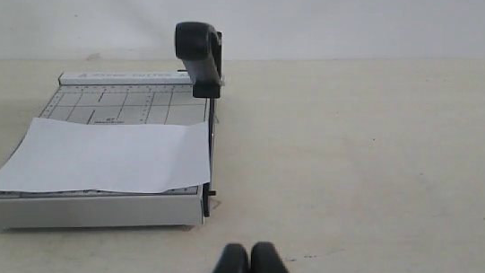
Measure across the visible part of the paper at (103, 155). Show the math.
Actual size ≈ 17.8 cm
Edges: (13, 155), (208, 156)
Size in the image = √((208 − 13)² + (156 − 155)²) = 195 px
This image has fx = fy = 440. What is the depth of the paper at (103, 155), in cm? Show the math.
Distance from the camera = focal length × actual size / size in the image = 440 × 17.8 / 195 = 40.2 cm
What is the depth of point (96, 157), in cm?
40.2
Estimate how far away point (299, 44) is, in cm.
66.2
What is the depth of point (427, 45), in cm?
66.3
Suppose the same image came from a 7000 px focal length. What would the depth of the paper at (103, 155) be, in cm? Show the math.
Distance from the camera = focal length × actual size / size in the image = 7000 × 17.8 / 195 = 639.0 cm
